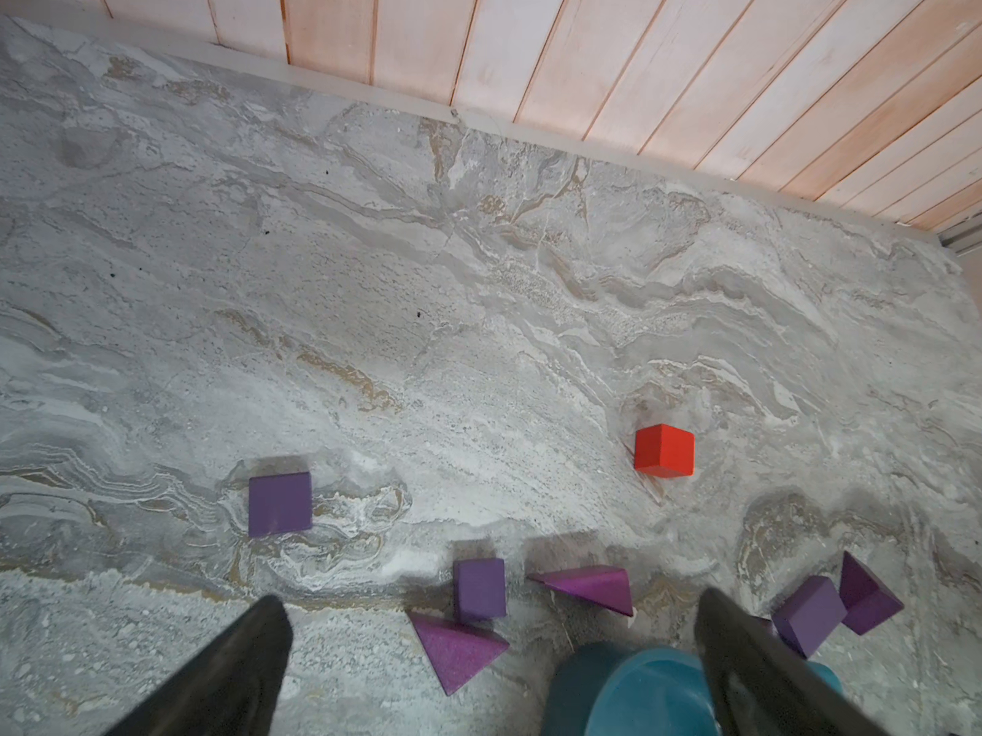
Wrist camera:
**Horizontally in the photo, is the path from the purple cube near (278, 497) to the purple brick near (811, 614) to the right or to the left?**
right

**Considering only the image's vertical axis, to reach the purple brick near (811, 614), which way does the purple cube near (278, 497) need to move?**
down

